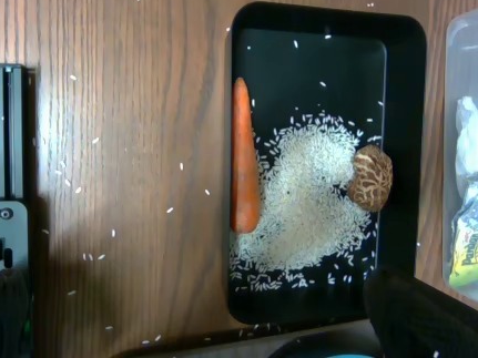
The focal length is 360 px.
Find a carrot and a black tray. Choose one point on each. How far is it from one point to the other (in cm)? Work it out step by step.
Carrot: at (244, 165), depth: about 31.1 cm
Black tray: at (367, 60), depth: about 35.4 cm
Gap in the image plane: about 16.4 cm
Depth gap = 35.4 - 31.1 = 4.3 cm
Total distance = sqrt(gap in the image plane^2 + depth gap^2) = sqrt(16.4^2 + 4.3^2) = 17.0 cm
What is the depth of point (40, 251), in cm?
30.5
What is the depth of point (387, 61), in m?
0.35
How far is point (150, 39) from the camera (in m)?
0.31
